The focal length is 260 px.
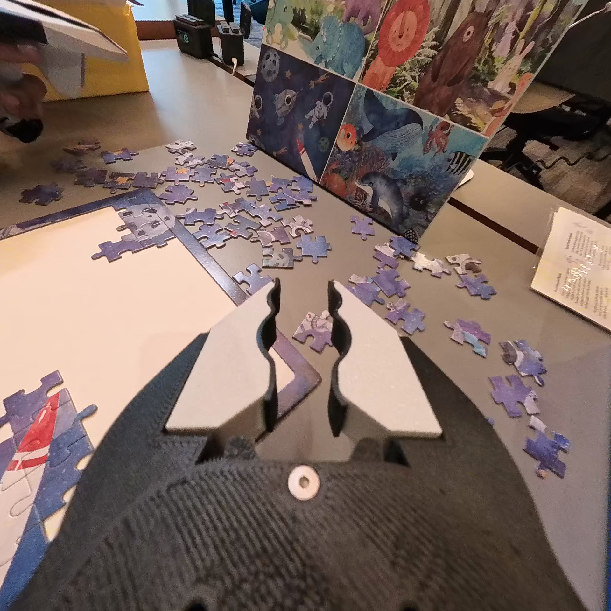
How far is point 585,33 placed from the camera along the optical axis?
0.20 metres

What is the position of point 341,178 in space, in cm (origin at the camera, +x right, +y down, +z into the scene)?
(4.6, -16.0, 32.3)

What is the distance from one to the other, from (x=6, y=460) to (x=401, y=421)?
22.2 centimetres

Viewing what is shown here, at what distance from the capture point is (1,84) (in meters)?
0.25

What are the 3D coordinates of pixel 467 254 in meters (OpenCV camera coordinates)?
(0.189, -0.060, 0.299)

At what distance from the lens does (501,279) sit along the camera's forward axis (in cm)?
28.3

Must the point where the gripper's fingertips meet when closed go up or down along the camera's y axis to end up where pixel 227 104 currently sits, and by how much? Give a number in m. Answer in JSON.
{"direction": "up", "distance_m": 0.348}

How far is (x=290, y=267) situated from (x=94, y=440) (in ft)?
0.64

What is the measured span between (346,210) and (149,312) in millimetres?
247

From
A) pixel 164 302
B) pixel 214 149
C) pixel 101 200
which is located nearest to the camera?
pixel 164 302

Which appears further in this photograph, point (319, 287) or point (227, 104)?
point (227, 104)

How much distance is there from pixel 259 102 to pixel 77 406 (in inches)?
15.87

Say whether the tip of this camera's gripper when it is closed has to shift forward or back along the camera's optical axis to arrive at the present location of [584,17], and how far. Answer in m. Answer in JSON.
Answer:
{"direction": "forward", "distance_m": 0.040}

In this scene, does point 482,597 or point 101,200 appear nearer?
point 482,597

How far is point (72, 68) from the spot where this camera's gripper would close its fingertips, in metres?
0.34

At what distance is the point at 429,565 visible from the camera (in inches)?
1.59

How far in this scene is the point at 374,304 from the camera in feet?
0.81

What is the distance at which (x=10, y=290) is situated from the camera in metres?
0.21

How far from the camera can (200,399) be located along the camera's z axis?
0.229 ft

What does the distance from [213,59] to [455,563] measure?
2.800 ft

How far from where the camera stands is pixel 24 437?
0.509 ft

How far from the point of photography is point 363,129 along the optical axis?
0.29 meters

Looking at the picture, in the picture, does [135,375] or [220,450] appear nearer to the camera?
[220,450]

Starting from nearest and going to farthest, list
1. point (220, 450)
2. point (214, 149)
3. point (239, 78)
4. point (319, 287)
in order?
point (220, 450) → point (319, 287) → point (214, 149) → point (239, 78)

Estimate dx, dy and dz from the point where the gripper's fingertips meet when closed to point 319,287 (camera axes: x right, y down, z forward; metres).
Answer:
(0.013, -0.003, 0.096)

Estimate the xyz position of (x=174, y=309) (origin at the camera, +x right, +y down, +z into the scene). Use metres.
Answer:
(-0.111, 0.003, 0.216)

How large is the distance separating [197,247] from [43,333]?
136 millimetres
